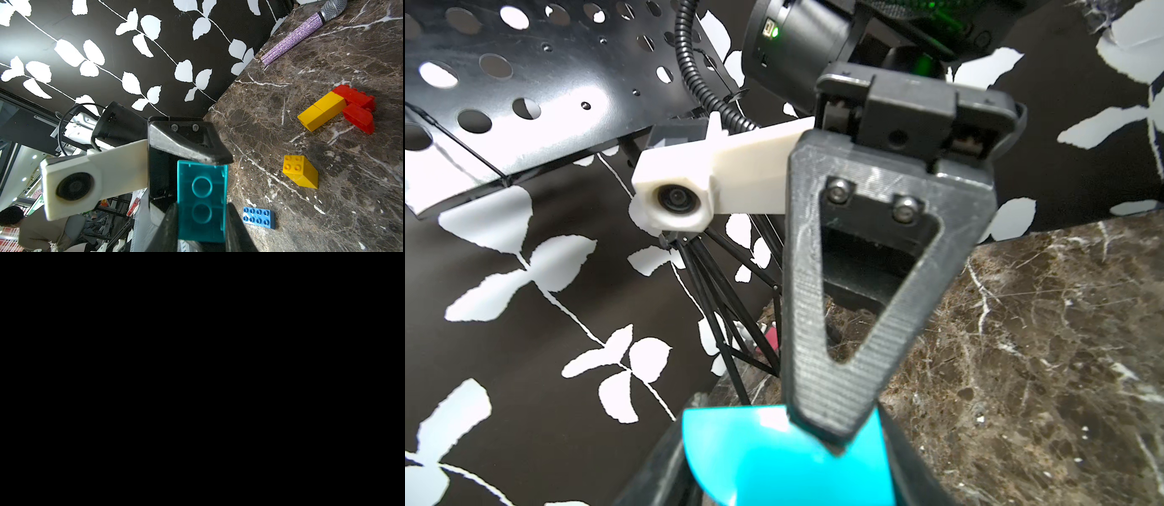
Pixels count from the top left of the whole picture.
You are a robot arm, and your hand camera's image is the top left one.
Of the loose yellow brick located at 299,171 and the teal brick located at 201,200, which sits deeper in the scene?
the loose yellow brick
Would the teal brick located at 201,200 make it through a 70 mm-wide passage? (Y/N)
Y
